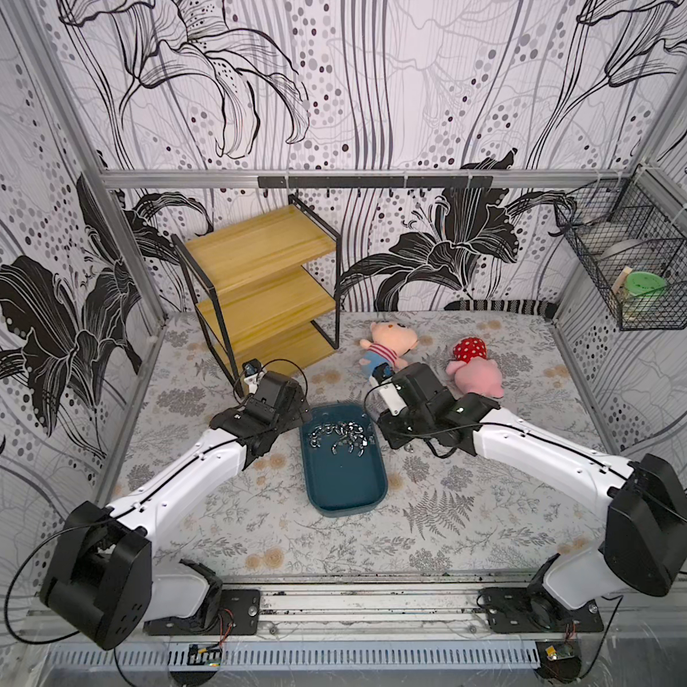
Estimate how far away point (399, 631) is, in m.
0.74
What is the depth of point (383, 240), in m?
1.09
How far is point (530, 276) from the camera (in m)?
1.18
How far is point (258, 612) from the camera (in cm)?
75.1
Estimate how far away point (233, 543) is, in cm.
83.7
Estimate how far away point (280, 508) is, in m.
0.88
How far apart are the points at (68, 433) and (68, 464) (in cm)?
6.6
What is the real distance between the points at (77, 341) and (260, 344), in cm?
38.1
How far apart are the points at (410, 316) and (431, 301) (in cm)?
8.0
